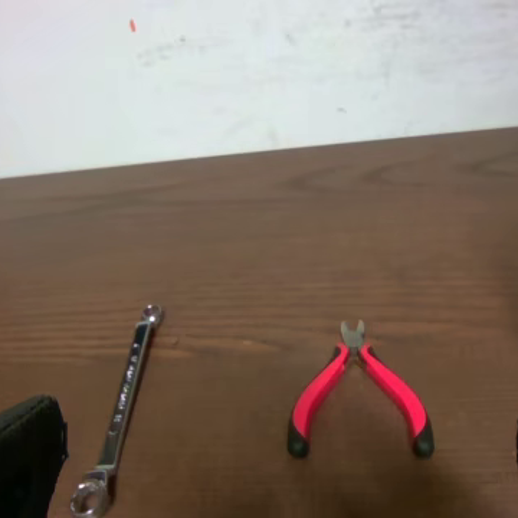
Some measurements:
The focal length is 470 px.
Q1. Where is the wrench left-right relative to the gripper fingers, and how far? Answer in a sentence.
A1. The lateral offset of the wrench from the gripper fingertips is 10.7 cm to the left.

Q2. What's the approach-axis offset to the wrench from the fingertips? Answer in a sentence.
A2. For the fingertips to be even with the wrench, the arm must advance 9.7 cm.

